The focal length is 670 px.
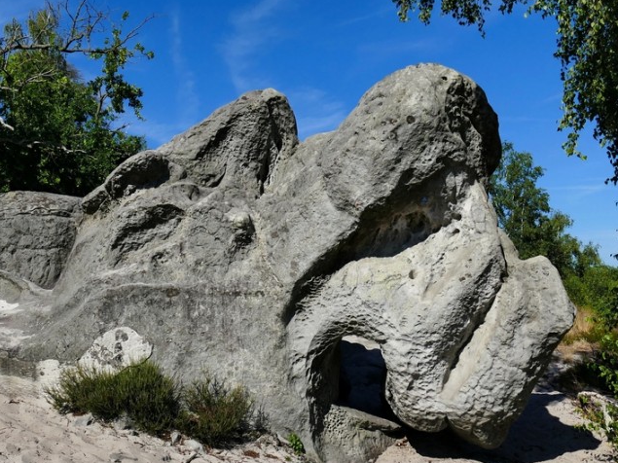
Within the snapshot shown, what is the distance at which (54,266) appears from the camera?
8.92 meters

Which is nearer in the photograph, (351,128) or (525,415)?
(351,128)

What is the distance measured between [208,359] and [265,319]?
0.76 m

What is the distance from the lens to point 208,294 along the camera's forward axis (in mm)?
7522

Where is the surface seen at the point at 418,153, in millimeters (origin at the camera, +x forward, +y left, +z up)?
(6919, -1131, 807)

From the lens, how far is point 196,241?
7.77 metres

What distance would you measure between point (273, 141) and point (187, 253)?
1947mm

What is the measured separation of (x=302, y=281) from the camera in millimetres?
7319

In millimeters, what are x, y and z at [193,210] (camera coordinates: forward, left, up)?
(7931, 1376, 249)

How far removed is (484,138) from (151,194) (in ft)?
13.4

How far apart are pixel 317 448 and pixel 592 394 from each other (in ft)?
16.9

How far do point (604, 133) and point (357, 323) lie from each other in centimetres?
708

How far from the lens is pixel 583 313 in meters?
16.3

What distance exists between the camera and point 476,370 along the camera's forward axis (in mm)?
6922

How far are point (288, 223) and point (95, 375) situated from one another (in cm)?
260

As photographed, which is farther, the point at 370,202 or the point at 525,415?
the point at 525,415

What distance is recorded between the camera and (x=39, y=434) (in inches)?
238

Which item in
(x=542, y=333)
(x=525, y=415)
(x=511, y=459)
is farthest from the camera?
(x=525, y=415)

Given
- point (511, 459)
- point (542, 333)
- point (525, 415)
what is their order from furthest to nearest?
point (525, 415), point (511, 459), point (542, 333)

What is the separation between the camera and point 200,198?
8.24 meters

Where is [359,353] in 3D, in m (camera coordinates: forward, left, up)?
(10.32, -0.77, -1.87)

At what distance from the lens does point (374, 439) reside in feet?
25.6

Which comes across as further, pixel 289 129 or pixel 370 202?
pixel 289 129
